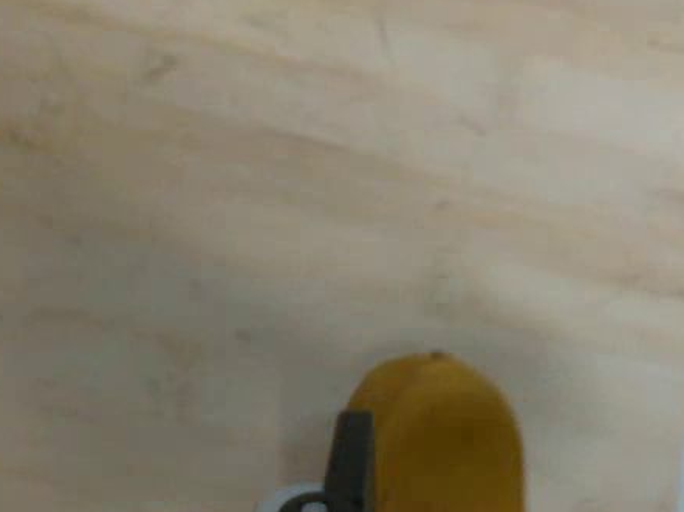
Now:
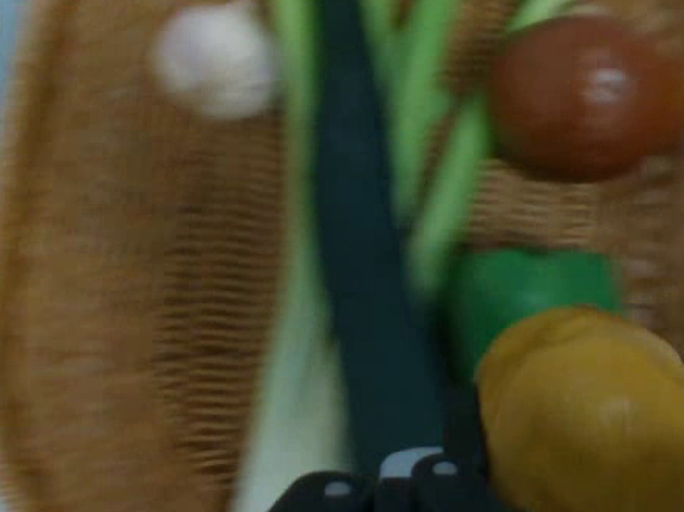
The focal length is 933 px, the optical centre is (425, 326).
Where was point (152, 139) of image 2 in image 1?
out of view
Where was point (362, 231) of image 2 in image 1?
out of view
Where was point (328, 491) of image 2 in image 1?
on the gripper
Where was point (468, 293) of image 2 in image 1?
out of view
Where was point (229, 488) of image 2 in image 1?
out of view
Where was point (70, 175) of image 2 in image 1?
out of view
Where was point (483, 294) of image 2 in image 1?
out of view
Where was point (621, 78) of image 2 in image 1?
out of view
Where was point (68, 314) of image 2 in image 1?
out of view
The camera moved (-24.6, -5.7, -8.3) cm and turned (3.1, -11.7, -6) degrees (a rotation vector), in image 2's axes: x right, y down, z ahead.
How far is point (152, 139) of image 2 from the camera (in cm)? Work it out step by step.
Match in image 1: out of view, so can't triangulate
Depth by eye ≈ 39.1 cm
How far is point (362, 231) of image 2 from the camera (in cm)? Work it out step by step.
Match in image 1: out of view, so can't triangulate
Depth by eye ≈ 33.3 cm
